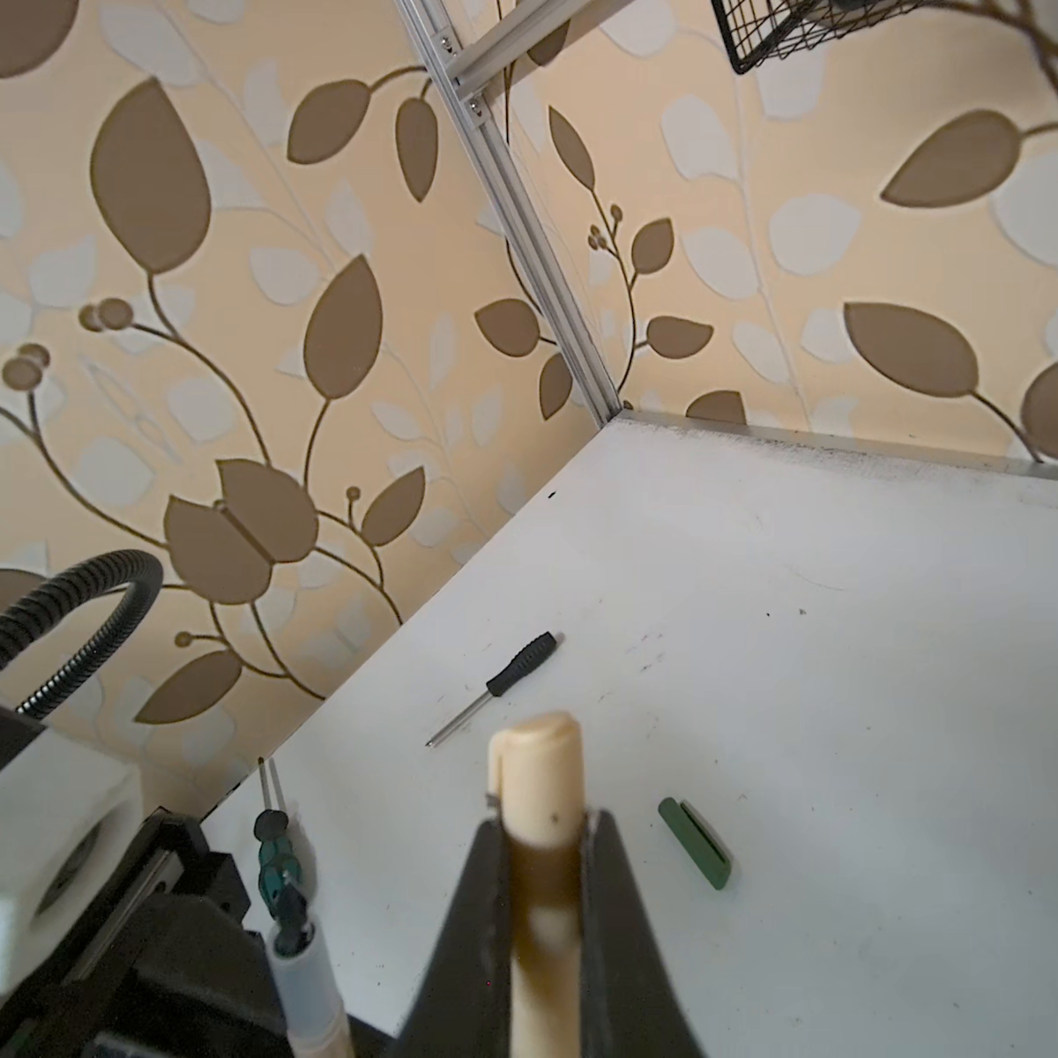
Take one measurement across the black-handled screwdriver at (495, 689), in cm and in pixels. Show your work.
Actual span ≈ 13.2 cm
Edge pixels: (445, 738), (554, 635)
Apparent span = √((554 - 445)² + (738 - 635)²) = 150 px
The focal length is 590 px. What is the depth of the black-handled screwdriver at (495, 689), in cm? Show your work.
Distance = focal length · actual span / apparent span = 590 · 13.2 / 150 = 51.9 cm
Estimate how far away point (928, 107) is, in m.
0.378
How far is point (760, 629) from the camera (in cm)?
45.9
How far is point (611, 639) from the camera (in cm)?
52.7
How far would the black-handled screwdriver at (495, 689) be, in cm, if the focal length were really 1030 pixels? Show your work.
Distance = focal length · actual span / apparent span = 1030 · 13.2 / 150 = 90.6 cm
